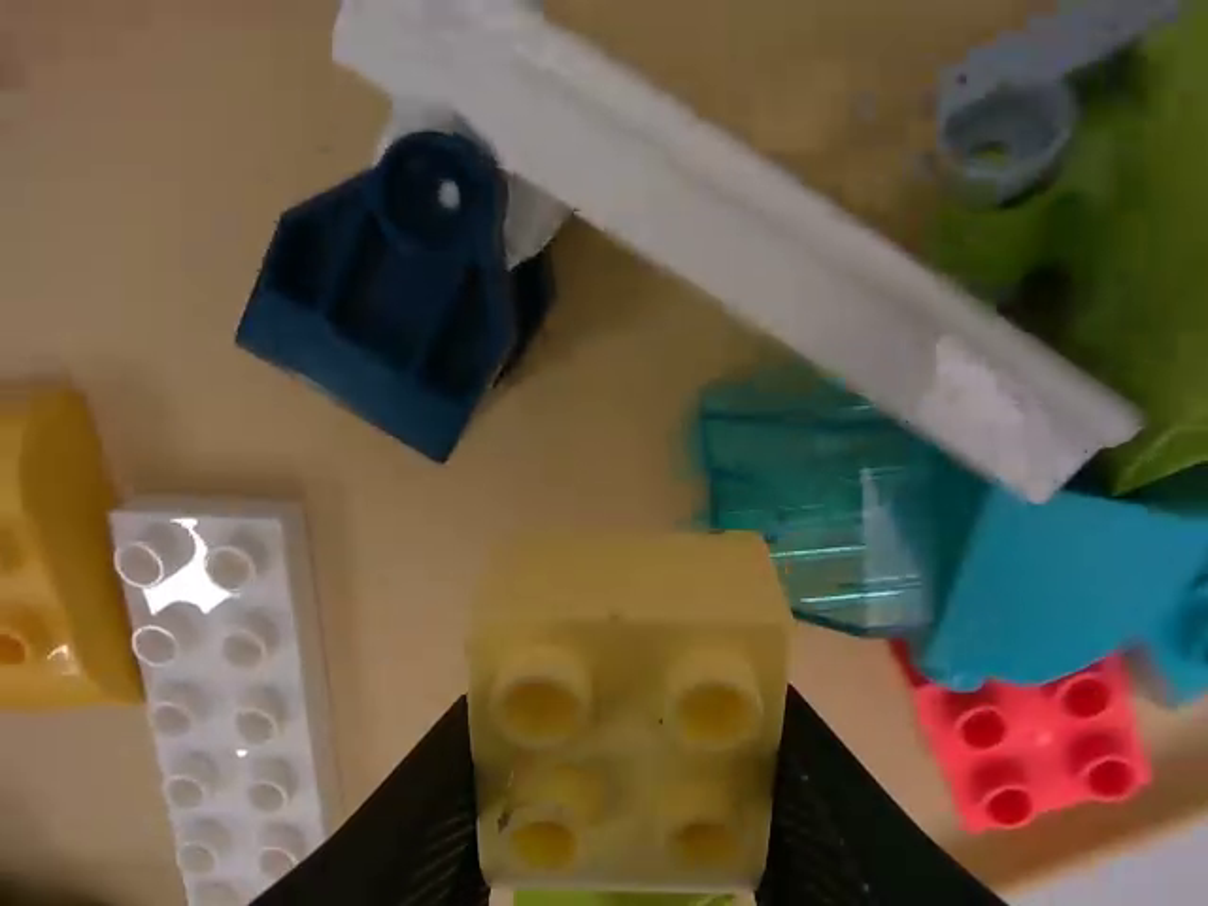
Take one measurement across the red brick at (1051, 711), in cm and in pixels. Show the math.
Actual span ≈ 3.3 cm
Opposite edges: (929, 742), (1130, 692)
Span in the image = √((1130 - 929)² + (742 - 692)²) = 207 px
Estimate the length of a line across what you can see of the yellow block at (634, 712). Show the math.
Actual span ≈ 3.2 cm
Opposite edges: (469, 712), (784, 712)
Span in the image = 784 - 469 = 315 px
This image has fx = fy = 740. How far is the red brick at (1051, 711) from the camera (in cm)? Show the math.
Distance from the camera = focal length · actual span / span in the image = 740 · 3.3 / 207 = 11.8 cm
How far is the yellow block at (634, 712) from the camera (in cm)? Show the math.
Distance from the camera = focal length · actual span / span in the image = 740 · 3.2 / 315 = 7.5 cm
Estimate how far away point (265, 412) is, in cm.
13.5
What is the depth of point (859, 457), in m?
0.105
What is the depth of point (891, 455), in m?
0.104
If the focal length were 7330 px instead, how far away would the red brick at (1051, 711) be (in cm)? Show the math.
Distance from the camera = focal length · actual span / span in the image = 7330 · 3.3 / 207 = 116.9 cm
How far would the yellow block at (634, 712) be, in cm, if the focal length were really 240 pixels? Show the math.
Distance from the camera = focal length · actual span / span in the image = 240 · 3.2 / 315 = 2.4 cm
